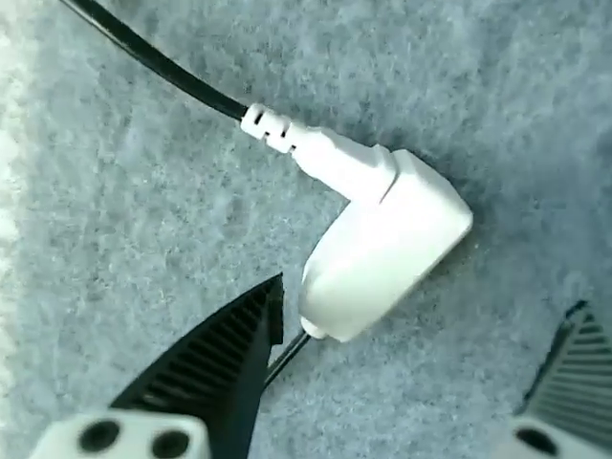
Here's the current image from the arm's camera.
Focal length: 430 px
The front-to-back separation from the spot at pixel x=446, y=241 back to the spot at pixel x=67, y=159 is 2.4 cm.
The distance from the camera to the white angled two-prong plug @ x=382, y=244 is 10.9 cm.
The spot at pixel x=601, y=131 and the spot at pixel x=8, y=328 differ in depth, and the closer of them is the spot at pixel x=601, y=131.
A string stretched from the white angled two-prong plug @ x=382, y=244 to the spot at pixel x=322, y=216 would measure 2.7 cm.
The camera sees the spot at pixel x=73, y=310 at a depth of 15.2 cm.
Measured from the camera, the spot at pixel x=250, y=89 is 11.8 cm away.
